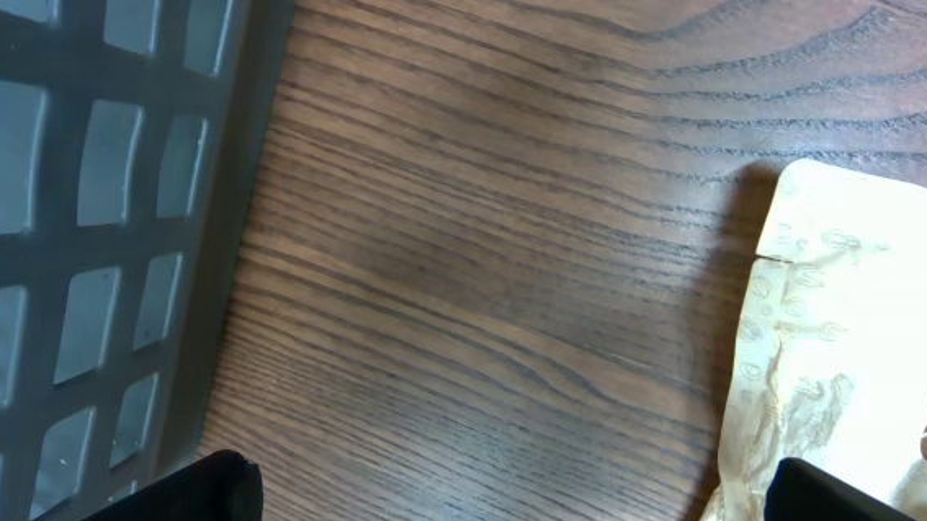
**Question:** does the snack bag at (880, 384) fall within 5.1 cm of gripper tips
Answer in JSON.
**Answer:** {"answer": false}

